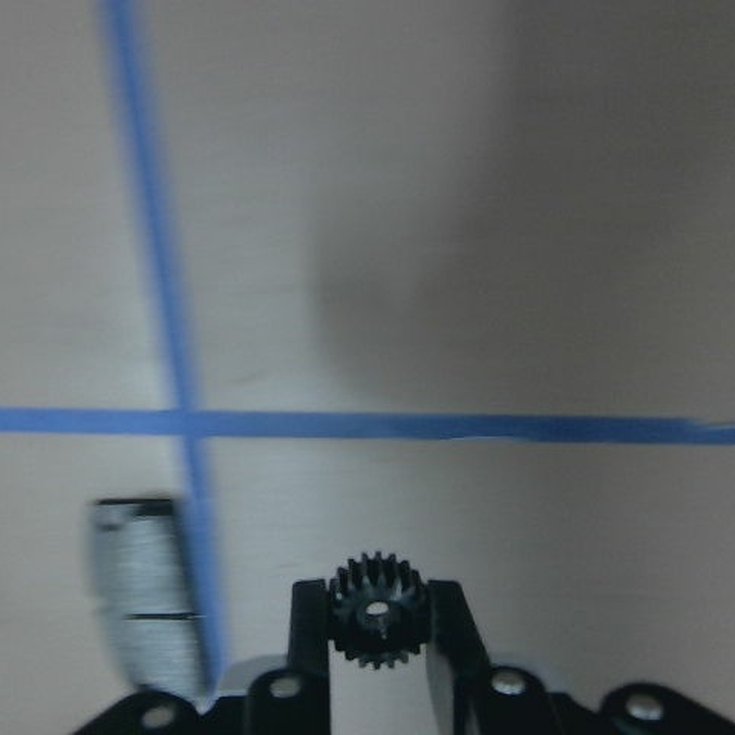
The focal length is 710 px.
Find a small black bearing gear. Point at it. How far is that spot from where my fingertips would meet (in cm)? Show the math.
Where the fingertips would meet: at (376, 625), depth ≈ 16.0 cm
Small black bearing gear: at (380, 596), depth ≈ 14.6 cm
Forward = object depth − fingertip depth = 14.6 − 16.0 = -1.4 cm
Right of the fingertips ≈ 0.0 cm
Down from the fingertips ≈ -1.1 cm
Total distance = √(forward² + right² + down²) = √((-1.4)² + 0.0² + (-1.1)²) = 1.8 cm
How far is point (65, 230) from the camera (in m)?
0.239
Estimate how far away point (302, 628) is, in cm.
13.2
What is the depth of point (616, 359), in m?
0.238
